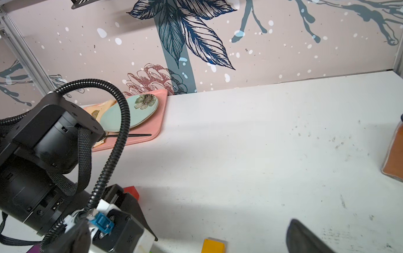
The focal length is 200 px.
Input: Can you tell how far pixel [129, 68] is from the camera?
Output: About 70.3 cm.
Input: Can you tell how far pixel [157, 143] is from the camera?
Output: About 50.8 cm.
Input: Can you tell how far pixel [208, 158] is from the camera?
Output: About 43.5 cm.
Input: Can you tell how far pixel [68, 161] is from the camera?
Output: About 21.1 cm.
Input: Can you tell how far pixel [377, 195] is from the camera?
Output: About 31.3 cm.
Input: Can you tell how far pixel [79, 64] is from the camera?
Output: About 72.1 cm.
